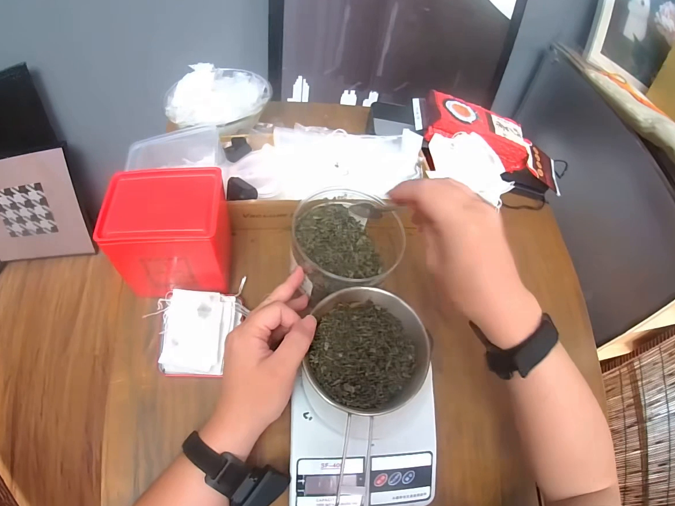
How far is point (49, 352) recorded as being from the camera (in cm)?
87.1

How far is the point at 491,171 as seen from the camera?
1.594 feet

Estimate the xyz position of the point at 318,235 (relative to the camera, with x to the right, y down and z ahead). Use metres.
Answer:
(-0.021, -0.019, 0.389)

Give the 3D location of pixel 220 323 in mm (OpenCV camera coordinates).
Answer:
(-120, 72, 349)

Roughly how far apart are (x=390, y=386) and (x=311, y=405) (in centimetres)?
8.3

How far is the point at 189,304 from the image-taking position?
13.85 inches

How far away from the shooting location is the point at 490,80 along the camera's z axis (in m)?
0.88

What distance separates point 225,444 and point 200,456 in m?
0.03

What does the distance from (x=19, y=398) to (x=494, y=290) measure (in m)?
1.32

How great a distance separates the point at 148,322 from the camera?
36.0 centimetres

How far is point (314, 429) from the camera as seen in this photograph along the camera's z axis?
322 millimetres

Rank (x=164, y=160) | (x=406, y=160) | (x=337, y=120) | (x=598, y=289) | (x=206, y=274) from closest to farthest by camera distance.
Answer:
(x=206, y=274)
(x=164, y=160)
(x=406, y=160)
(x=337, y=120)
(x=598, y=289)

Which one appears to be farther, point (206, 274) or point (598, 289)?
point (598, 289)

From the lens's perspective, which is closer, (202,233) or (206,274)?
(202,233)

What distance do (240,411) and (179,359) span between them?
0.11 metres

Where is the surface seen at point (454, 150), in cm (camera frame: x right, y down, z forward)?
(17.5, -15.1, 49.3)

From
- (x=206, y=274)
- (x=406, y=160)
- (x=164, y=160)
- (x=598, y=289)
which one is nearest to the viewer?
(x=206, y=274)

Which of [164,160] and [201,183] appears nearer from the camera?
[201,183]

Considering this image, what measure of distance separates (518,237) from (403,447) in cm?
37.8

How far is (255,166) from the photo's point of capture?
45.0cm

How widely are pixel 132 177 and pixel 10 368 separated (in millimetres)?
1101

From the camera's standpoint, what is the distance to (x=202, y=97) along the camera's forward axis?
1.435 feet

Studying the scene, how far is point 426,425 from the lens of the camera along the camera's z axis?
1.114 feet
